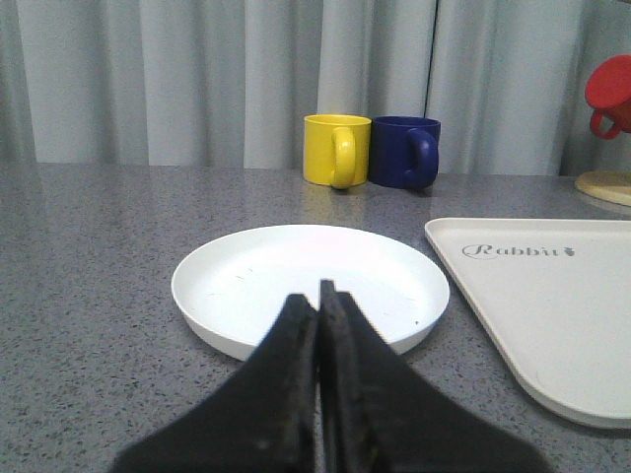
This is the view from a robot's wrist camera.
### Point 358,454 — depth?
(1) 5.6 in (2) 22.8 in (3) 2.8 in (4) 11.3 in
(3)

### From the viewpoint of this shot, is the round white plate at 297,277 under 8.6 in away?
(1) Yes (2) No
(2)

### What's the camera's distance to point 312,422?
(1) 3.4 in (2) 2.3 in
(1)

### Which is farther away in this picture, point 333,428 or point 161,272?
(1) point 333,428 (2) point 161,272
(2)

